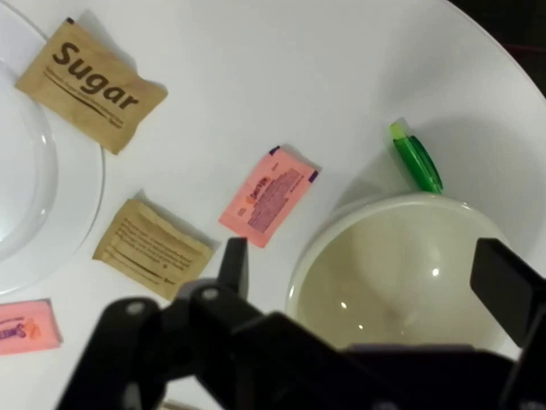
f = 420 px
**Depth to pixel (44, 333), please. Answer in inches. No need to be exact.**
11 in

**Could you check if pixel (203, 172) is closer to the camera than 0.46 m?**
yes

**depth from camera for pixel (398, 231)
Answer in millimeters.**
278 mm

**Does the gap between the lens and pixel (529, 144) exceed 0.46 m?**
no

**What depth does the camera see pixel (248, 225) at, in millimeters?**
268 mm

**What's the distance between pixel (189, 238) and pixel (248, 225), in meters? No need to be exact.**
0.04 m

